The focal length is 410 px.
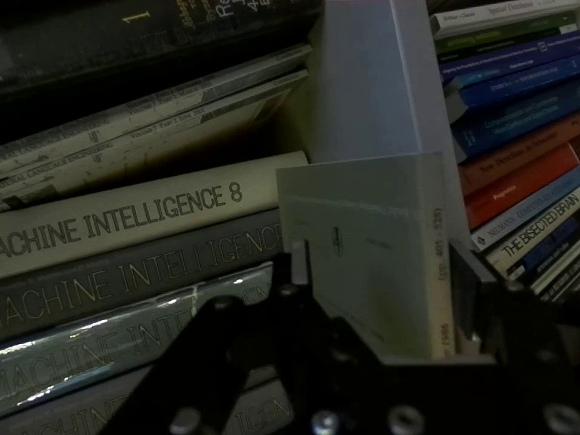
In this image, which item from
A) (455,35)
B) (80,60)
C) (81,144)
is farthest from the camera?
(455,35)

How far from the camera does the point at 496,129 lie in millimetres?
429

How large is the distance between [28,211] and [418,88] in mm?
255

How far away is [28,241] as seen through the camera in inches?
10.67

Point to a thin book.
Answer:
(364,200)

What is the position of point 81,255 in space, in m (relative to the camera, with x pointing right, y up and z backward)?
(-0.141, -0.025, -0.280)

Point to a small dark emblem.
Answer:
(337, 241)

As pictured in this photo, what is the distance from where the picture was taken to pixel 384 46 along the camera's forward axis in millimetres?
234

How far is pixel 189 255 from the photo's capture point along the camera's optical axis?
0.301 meters

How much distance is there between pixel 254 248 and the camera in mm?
318

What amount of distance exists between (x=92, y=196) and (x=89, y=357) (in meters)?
0.107

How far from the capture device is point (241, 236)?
0.316m

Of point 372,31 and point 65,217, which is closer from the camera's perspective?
point 372,31

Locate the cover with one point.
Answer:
(373,271)

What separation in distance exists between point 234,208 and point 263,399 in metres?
0.144

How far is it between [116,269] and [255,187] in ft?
0.384

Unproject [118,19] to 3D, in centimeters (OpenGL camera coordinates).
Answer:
(-9.7, 11.3, -23.5)

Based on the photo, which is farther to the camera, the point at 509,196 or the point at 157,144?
the point at 509,196

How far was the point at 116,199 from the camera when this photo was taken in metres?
0.292

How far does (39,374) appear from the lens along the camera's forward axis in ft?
0.848
